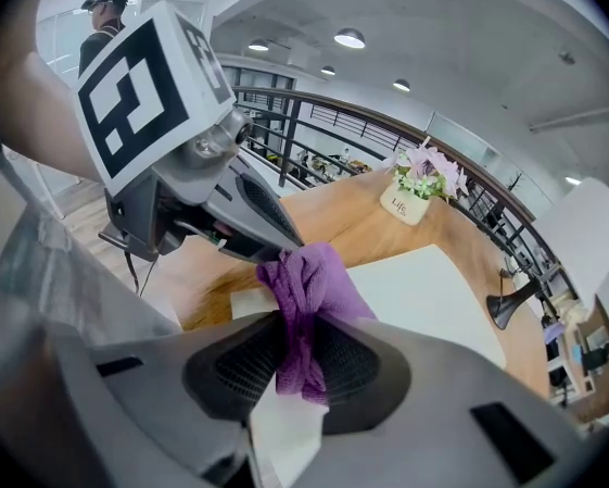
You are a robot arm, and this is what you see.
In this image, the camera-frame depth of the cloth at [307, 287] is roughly 10.7 cm.
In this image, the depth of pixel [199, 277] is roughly 18.9 cm.
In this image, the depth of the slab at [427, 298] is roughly 17.5 cm.
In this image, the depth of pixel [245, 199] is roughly 10.9 cm.
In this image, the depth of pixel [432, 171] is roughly 29.7 cm.
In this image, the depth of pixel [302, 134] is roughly 448.8 cm.
